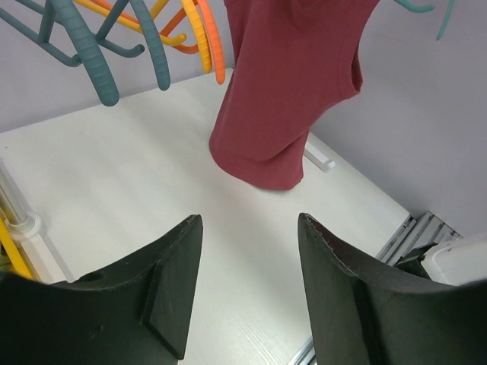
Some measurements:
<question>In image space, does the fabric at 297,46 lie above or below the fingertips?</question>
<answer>Above</answer>
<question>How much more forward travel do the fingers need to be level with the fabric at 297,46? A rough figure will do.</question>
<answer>37 centimetres</answer>
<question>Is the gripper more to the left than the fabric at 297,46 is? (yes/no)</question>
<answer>Yes</answer>
